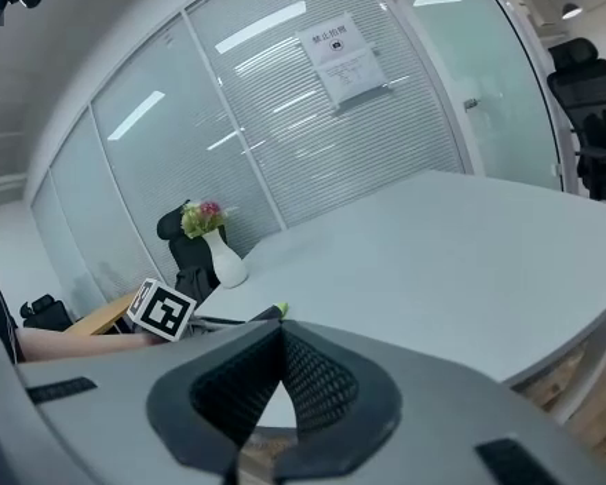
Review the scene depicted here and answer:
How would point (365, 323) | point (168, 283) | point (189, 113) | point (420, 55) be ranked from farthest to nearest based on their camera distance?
point (168, 283) > point (189, 113) > point (420, 55) > point (365, 323)

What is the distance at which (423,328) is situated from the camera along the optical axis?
0.248 m

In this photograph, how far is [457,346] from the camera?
200 millimetres

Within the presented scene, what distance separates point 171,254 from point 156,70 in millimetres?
1316

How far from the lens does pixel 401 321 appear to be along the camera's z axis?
27.8 cm

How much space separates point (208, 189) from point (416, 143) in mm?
1227

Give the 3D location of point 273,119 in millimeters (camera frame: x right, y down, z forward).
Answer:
(-154, -665, 1002)

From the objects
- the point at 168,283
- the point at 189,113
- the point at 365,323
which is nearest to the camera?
the point at 365,323

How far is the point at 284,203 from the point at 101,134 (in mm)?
1639

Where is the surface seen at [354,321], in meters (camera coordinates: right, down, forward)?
(0.082, 0.127, 0.323)

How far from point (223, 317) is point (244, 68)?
4.077 ft

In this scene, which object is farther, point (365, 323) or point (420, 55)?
point (420, 55)

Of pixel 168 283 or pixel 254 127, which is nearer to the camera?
pixel 254 127

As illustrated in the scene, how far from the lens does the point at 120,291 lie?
5.367 ft

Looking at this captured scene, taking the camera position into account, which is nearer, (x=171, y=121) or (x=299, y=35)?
(x=299, y=35)

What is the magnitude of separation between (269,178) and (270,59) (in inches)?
26.63

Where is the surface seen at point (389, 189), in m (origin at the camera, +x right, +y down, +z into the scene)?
(0.423, -0.253, 0.963)

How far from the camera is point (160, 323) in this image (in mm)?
242

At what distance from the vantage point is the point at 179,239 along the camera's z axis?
48.20 inches

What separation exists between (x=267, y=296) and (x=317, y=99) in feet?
3.253

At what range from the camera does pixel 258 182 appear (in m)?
1.133

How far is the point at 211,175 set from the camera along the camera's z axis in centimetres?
114.7

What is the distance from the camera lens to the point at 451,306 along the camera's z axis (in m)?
0.253
